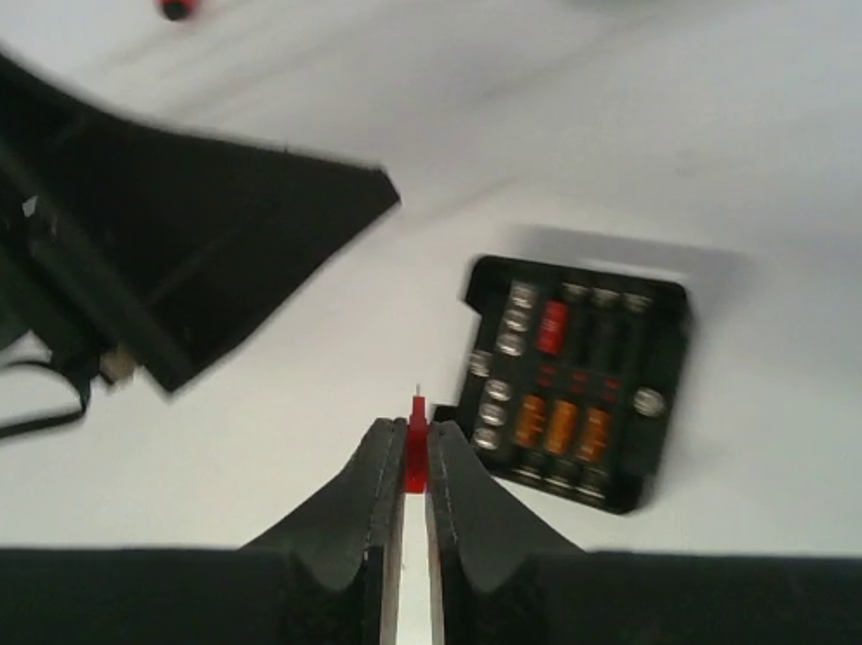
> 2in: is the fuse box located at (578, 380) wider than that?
yes
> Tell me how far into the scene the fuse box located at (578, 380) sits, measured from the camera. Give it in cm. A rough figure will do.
about 26cm
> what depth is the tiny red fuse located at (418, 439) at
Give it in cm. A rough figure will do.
about 13cm
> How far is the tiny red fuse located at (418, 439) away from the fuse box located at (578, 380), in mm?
about 144mm
